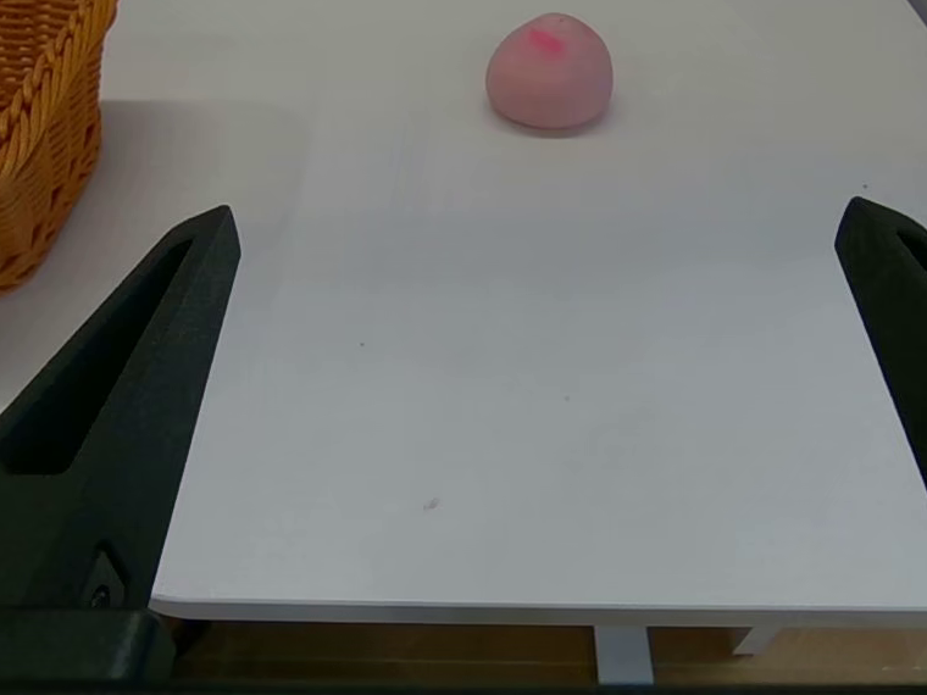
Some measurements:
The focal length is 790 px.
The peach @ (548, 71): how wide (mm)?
63 mm.
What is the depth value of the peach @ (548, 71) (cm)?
37.2 cm.
